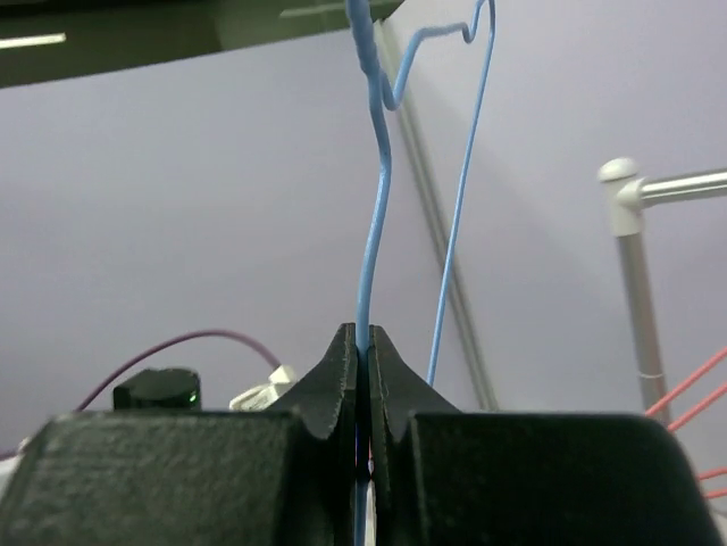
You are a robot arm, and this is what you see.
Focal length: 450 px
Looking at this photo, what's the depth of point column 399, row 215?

Maybe 96.6cm.

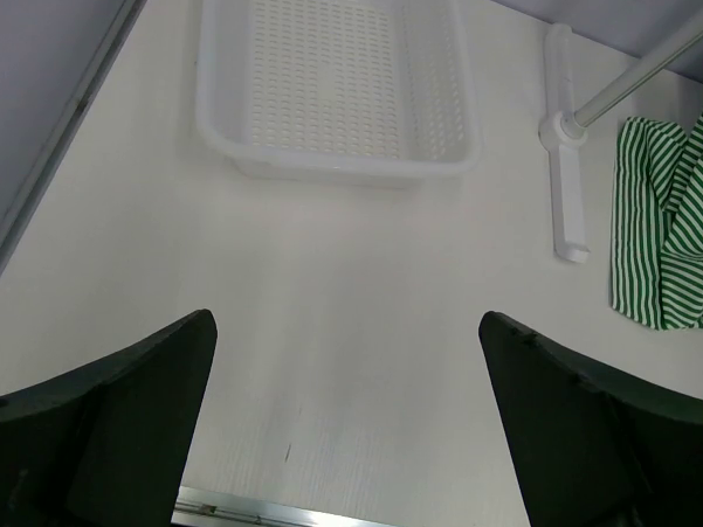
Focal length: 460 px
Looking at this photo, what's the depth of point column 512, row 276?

Maybe 51.6cm.

